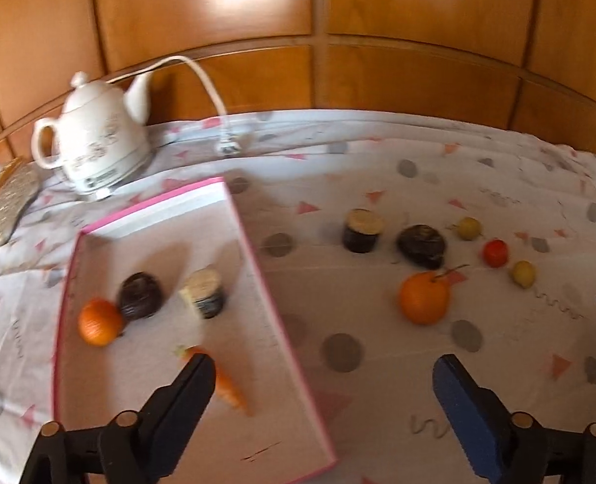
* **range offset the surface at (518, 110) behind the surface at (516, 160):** 66 mm
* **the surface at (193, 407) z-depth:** 83 mm
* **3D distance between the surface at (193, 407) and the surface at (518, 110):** 670 mm
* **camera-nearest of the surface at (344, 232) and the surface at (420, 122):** the surface at (344, 232)
